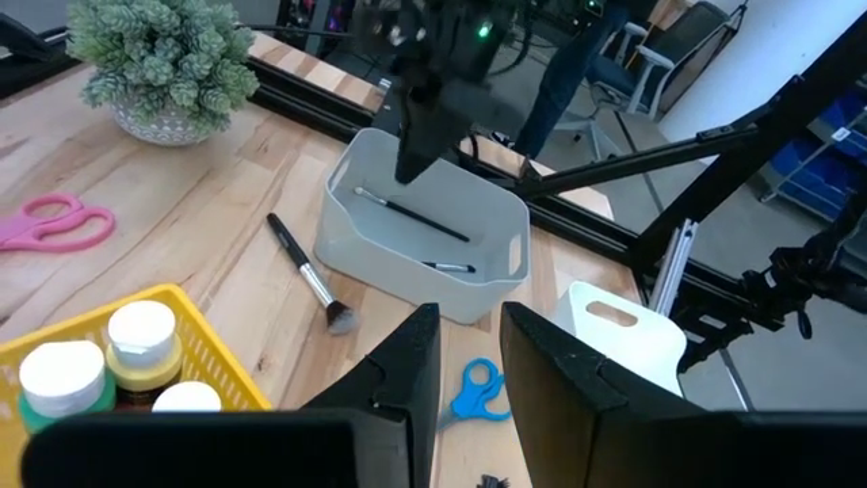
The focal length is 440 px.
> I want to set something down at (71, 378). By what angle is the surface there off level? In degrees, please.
8
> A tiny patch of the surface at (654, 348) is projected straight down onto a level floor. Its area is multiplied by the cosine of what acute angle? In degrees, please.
71
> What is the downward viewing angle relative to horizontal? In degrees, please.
40
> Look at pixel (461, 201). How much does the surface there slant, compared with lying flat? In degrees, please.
84
